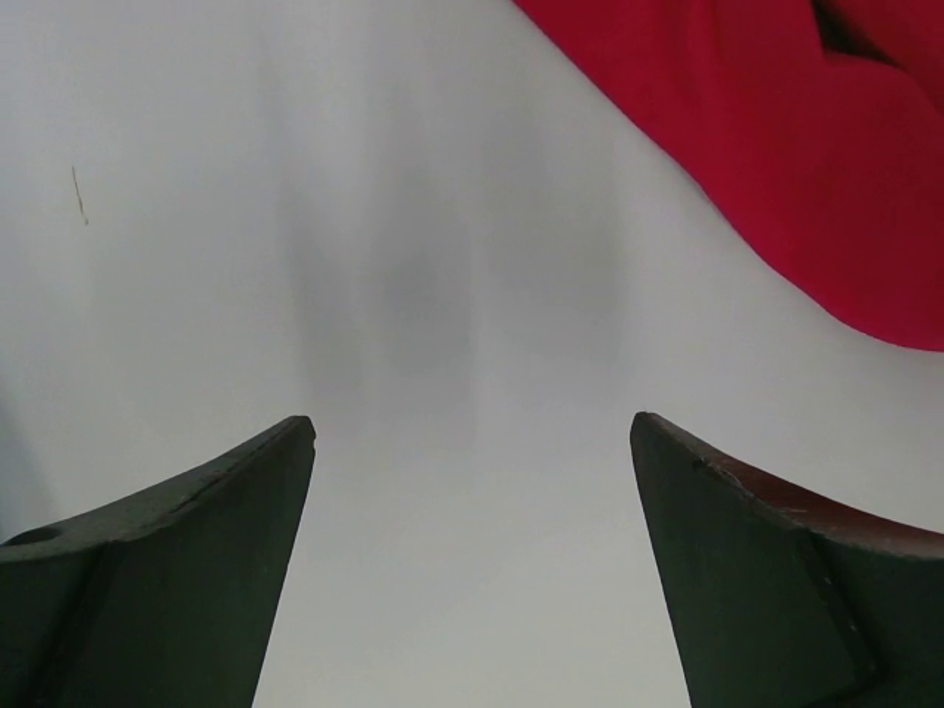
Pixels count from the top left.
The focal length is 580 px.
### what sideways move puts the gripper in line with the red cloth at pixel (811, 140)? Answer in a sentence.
I need to move sideways to line up with the red cloth, and the move is 5.5 in to the right.

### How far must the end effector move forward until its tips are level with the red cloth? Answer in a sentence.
Counting only the direction the gripper points, the red cloth is ahead of the jaw tips by 5.4 in.

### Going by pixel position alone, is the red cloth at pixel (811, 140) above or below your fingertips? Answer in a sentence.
In the photo, the red cloth at pixel (811, 140) is above the fingertips.

